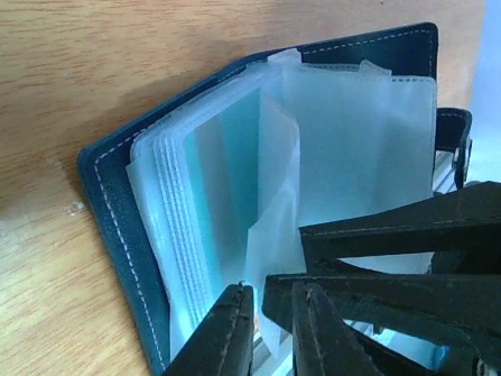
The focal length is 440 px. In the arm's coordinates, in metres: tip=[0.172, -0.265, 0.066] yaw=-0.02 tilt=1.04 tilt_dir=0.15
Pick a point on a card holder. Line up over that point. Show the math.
Card holder: at (107, 200)
Where the gripper would land: (111, 243)
Offset right in the picture ≈ 0.000 m
Offset up in the picture ≈ 0.013 m
Picture right, in the arm's axes = (cos(yaw), sin(yaw)) = (cos(-0.02), sin(-0.02)) = (1.000, -0.020)
Picture up, in the arm's axes = (-sin(yaw), cos(yaw)) = (0.020, 1.000)
Move = offset right × picture right + offset up × picture up = 0.000 × (1.000, -0.020) + 0.013 × (0.020, 1.000) = (0.000, 0.013) m
New position = tip + move = (0.172, -0.265) + (0.000, 0.013) = (0.172, -0.252) m
Length of the move = √(0.000² + 0.013²) = 0.013 m
Lined up to begin with (within 0.02 m)? 0.013 < 0.02, so yes
